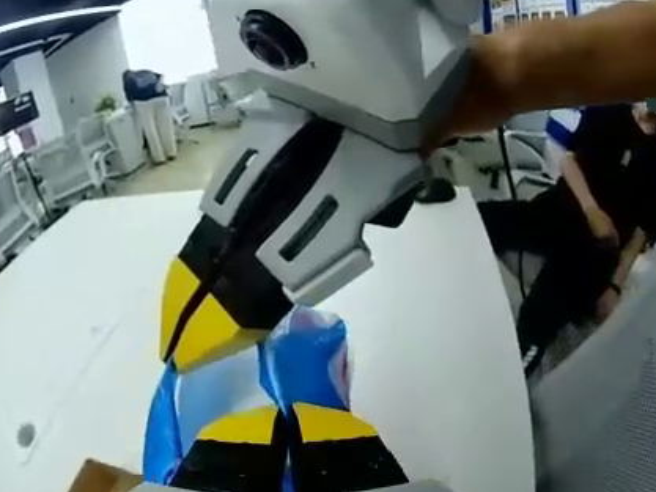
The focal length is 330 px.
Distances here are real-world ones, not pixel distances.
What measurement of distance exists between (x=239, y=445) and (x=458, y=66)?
0.13m

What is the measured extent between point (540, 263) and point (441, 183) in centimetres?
51.2

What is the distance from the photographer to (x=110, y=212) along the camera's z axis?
78.7 centimetres

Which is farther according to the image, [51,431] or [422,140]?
[51,431]

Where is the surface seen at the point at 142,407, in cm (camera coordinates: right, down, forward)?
(-21.5, 19.3, 31.5)

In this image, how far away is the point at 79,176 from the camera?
2248mm

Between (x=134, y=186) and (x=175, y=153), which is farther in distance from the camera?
(x=175, y=153)

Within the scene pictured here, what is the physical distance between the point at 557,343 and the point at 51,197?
3409 mm

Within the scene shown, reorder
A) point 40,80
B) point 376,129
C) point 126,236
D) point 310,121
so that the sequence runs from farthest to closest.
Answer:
point 40,80, point 126,236, point 310,121, point 376,129

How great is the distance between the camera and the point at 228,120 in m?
4.49

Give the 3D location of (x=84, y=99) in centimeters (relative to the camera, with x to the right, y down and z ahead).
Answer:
(-438.6, -279.6, 448.0)

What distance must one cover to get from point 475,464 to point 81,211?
115.0 cm

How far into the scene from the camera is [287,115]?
4.95 inches

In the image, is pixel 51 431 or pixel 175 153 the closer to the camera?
pixel 51 431

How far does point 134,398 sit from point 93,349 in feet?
0.44

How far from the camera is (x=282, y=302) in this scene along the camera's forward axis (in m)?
0.12

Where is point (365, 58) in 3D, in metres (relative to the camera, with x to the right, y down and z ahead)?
(0.010, -0.046, 0.073)

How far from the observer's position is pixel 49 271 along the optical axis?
57.8 cm

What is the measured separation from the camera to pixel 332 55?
7.7 cm

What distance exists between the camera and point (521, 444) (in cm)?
24.9

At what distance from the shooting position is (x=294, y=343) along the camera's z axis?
0.431ft

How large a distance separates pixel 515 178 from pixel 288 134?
1129 mm

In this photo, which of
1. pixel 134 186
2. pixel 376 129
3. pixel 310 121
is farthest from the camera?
pixel 134 186
